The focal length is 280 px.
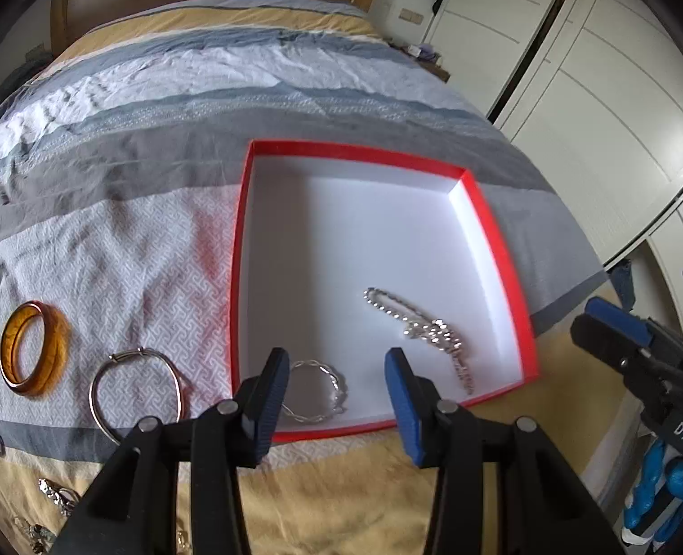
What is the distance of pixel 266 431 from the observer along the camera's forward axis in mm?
76

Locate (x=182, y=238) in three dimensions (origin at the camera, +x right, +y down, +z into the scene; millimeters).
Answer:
(-117, -29, 179)

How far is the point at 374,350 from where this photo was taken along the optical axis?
7.04 inches

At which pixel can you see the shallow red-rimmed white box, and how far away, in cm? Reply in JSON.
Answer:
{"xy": [499, 250], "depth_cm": 20.8}

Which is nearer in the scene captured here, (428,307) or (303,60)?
(428,307)

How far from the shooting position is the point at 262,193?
21.2 centimetres

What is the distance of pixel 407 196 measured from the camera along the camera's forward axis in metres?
0.255

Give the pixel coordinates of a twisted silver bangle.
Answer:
(317, 394)

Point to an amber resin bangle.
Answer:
(33, 349)

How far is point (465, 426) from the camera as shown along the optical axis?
66mm

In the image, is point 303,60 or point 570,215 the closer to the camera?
point 570,215

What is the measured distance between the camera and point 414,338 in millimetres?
188

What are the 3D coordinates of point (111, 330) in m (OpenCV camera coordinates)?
(-0.153, 0.034, 0.134)

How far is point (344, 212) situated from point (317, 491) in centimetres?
20.5

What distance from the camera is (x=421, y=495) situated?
5.09 inches

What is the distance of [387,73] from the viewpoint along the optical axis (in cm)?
54.0

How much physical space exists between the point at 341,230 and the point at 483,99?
1507 millimetres

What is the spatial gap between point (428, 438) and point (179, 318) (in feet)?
0.516

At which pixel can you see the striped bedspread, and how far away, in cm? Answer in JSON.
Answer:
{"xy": [117, 250], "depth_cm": 15.9}

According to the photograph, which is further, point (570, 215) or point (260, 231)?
point (570, 215)

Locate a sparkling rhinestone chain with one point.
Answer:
[420,328]

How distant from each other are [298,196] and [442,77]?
5.499ft
